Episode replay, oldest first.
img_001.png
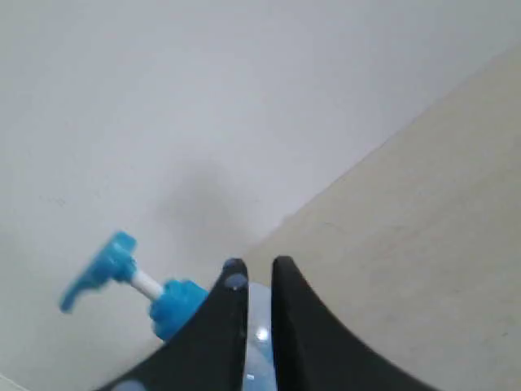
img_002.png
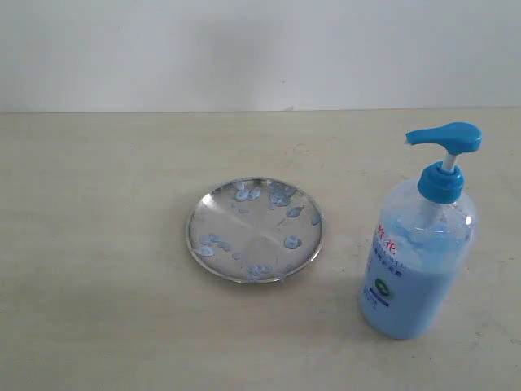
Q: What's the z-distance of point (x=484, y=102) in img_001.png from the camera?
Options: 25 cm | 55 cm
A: 55 cm
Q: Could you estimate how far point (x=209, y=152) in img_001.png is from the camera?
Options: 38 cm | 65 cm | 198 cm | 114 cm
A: 65 cm
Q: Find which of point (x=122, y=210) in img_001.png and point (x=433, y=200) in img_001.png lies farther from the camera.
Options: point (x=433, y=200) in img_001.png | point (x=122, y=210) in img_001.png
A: point (x=122, y=210) in img_001.png
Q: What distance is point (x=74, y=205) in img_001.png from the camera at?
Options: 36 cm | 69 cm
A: 69 cm
